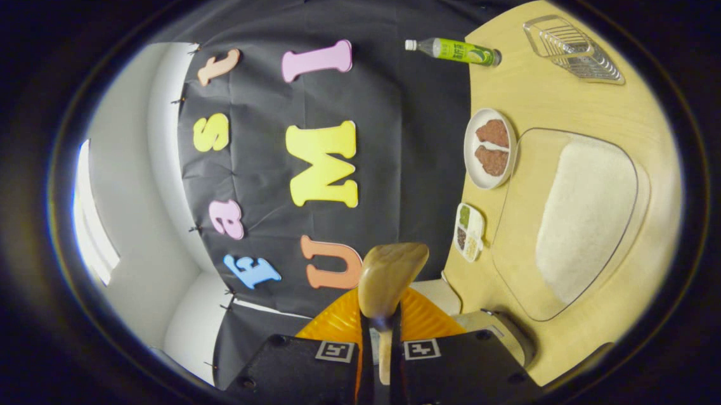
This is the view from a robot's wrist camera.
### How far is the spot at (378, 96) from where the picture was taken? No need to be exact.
65cm

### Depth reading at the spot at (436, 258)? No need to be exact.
79cm

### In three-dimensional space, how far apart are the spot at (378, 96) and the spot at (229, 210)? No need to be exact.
90cm

